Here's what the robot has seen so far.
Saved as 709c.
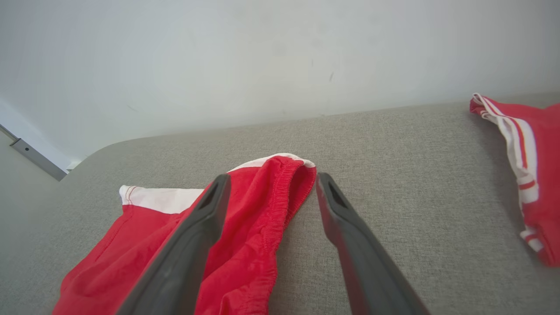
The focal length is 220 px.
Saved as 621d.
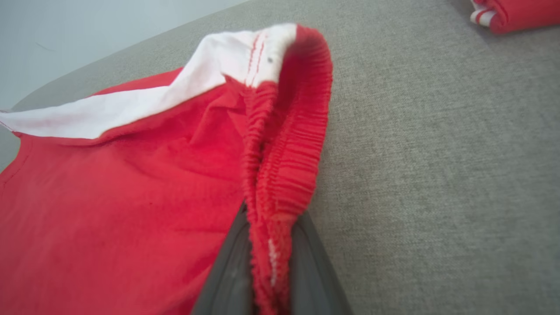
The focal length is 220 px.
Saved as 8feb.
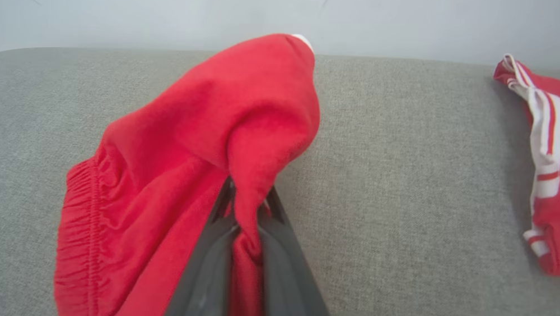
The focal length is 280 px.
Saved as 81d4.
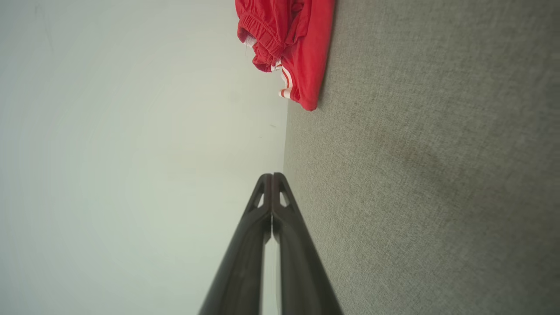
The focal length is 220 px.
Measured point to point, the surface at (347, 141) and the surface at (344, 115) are 2.2 centimeters apart.
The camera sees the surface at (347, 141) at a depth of 16.5 centimeters.
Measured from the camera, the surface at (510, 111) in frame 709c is 16.8 centimeters away.
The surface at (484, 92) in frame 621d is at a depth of 8.4 centimeters.
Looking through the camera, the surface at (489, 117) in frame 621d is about 7.9 centimeters away.
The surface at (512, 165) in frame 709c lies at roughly 13.4 centimeters from the camera.
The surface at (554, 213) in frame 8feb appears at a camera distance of 12.3 centimeters.
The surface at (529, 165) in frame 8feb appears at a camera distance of 15.6 centimeters.
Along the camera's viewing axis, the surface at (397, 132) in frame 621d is 8.9 centimeters out.
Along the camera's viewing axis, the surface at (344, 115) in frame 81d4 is 17.1 centimeters out.
